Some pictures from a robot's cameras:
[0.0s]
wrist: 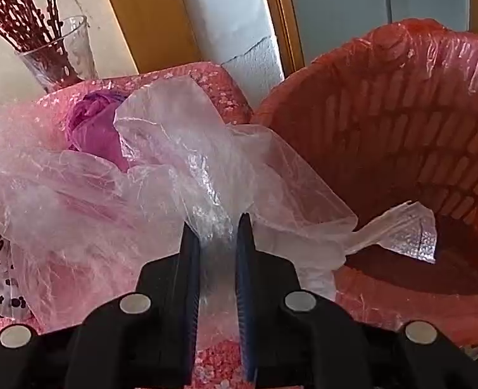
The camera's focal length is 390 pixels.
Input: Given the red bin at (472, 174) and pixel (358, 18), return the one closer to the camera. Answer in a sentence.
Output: Depth-wise, of the red bin at (472, 174) and pixel (358, 18), the nearer is the red bin at (472, 174).
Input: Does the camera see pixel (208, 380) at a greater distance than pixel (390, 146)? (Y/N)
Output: N.
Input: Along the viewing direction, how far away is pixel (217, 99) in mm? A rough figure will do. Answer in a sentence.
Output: In this image, the depth of pixel (217, 99) is roughly 340 millimetres.
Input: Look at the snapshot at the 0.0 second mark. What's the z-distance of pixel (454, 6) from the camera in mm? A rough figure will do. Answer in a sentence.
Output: Seen from the camera, pixel (454, 6) lies at a depth of 1323 millimetres.
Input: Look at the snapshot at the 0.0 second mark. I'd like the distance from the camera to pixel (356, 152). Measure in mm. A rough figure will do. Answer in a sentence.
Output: The picture puts pixel (356, 152) at a depth of 376 millimetres.
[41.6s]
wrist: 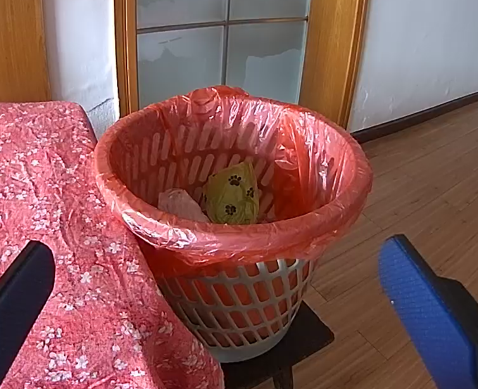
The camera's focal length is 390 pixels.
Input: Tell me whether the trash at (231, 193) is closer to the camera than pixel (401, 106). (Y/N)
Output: Y.
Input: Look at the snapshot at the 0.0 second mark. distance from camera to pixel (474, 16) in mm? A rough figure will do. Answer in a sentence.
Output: The distance from the camera to pixel (474, 16) is 1315 millimetres.
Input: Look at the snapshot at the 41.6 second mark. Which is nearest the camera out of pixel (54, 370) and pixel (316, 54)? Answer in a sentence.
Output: In the comparison between pixel (54, 370) and pixel (316, 54), the closer to the camera is pixel (54, 370).
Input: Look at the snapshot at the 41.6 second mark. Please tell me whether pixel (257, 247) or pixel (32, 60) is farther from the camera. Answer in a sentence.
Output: In terms of distance to the camera, between pixel (257, 247) and pixel (32, 60) the larger belongs to pixel (32, 60).
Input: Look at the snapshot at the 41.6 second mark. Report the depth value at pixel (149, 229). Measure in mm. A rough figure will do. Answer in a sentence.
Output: Pixel (149, 229) sits 301 millimetres from the camera.
